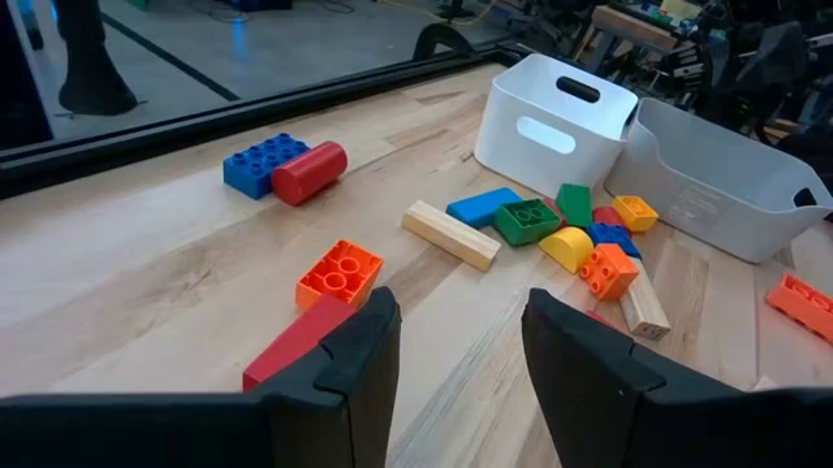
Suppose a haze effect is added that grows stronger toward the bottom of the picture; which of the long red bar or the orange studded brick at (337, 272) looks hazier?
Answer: The long red bar.
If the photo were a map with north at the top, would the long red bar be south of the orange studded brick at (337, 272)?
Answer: Yes.
